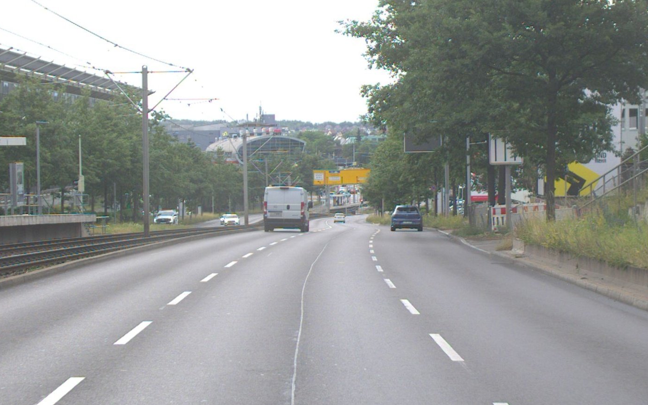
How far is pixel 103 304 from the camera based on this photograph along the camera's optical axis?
77.7ft

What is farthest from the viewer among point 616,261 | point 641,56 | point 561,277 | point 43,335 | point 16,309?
point 641,56

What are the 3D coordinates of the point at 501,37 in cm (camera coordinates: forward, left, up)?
(4201, -466, 432)

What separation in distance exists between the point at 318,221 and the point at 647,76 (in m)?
37.3

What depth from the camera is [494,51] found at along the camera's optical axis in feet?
141

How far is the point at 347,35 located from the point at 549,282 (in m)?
40.0

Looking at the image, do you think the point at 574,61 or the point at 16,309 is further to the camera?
the point at 574,61

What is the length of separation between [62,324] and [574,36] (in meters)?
24.2

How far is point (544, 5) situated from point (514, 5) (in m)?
1.58

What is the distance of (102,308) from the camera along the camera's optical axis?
22539mm

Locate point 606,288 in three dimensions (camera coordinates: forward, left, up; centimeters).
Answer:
(2706, -478, -144)

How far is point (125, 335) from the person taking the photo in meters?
18.3

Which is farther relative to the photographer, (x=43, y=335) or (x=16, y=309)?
(x=16, y=309)

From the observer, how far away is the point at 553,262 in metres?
36.7

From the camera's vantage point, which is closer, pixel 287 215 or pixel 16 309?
pixel 16 309

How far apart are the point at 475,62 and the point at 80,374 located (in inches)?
1208

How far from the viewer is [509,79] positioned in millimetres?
47623

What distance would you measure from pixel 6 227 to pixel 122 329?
3792 cm

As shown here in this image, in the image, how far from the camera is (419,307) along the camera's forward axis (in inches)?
933

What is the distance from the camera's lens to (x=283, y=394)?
12863 mm

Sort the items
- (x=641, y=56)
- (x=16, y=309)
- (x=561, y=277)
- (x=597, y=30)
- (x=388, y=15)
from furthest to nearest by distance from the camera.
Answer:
1. (x=388, y=15)
2. (x=641, y=56)
3. (x=597, y=30)
4. (x=561, y=277)
5. (x=16, y=309)

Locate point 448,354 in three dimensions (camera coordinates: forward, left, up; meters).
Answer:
(16.38, -1.28, -1.56)

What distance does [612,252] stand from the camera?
94.7 feet
